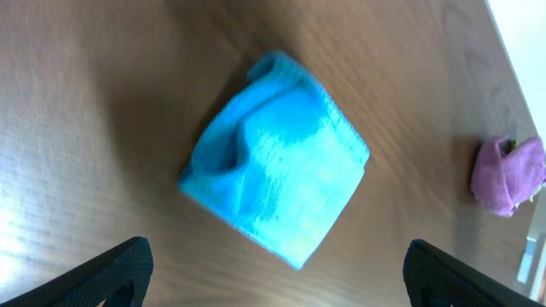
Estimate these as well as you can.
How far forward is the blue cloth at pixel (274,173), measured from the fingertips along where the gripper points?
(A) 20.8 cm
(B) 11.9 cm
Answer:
(B) 11.9 cm
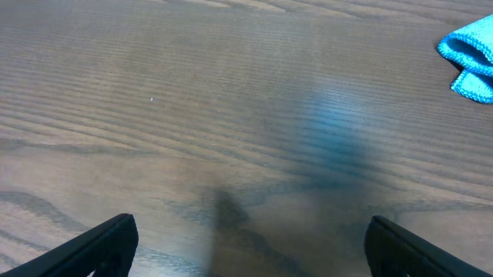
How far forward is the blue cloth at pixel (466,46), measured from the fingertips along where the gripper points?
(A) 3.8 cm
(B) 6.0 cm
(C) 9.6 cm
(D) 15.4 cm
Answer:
(D) 15.4 cm
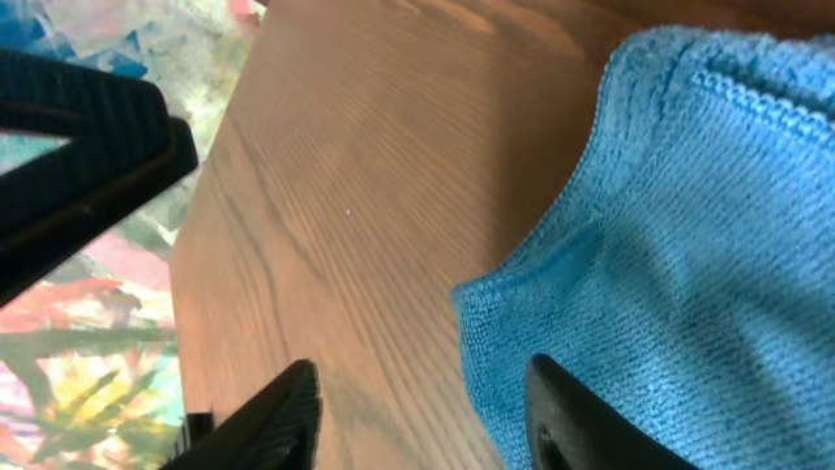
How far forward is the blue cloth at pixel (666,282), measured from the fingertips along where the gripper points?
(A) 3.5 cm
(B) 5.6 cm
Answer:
(A) 3.5 cm
